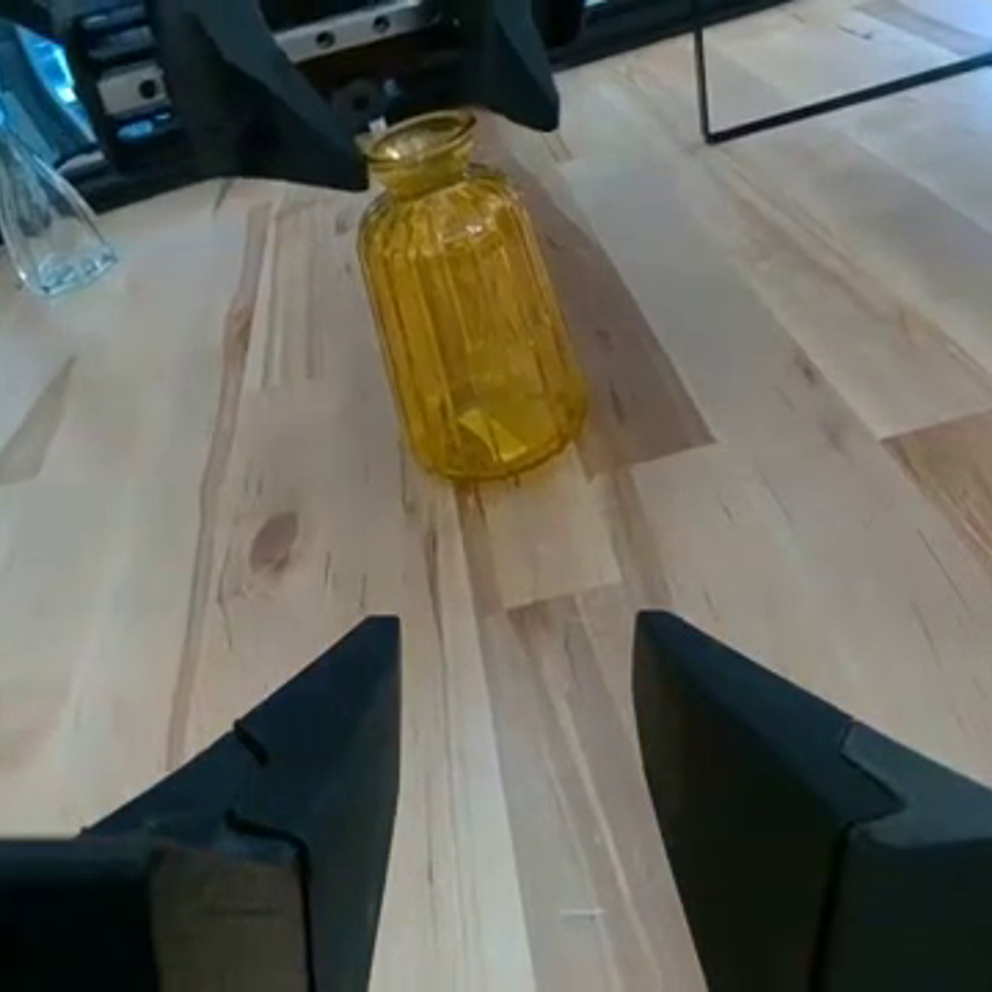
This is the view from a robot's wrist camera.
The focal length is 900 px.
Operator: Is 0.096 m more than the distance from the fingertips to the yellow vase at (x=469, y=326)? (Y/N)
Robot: N
